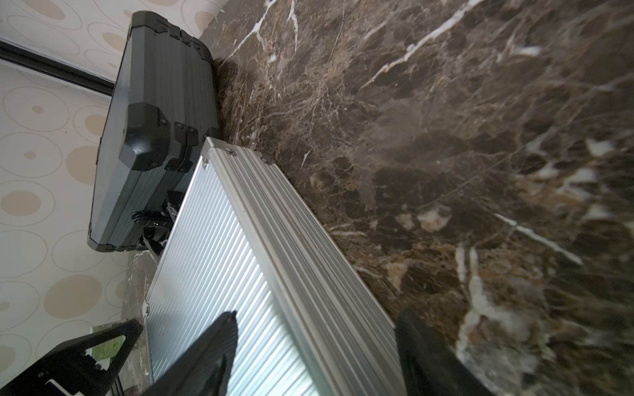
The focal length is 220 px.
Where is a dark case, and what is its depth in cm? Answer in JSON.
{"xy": [161, 118], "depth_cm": 23.6}
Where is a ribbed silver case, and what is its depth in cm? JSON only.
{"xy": [252, 257], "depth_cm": 12.5}
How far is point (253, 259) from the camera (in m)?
0.124
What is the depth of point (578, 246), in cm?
8.5
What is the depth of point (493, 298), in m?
0.100
